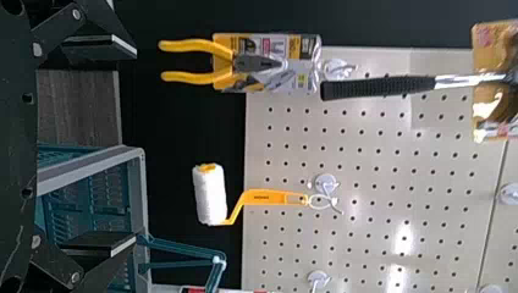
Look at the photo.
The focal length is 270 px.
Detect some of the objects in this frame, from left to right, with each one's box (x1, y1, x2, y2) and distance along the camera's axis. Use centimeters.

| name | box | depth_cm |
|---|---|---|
| teal plastic basket | [35, 145, 134, 292] | 36.2 |
| yellow-handled pliers | [159, 39, 283, 84] | 33.0 |
| yellow paint roller | [192, 164, 310, 226] | 35.8 |
| white pegboard | [242, 48, 503, 293] | 42.1 |
| white pegboard hook | [308, 270, 331, 293] | 46.0 |
| white pegboard hook | [309, 173, 345, 215] | 43.0 |
| white pegboard hook | [316, 59, 358, 81] | 37.3 |

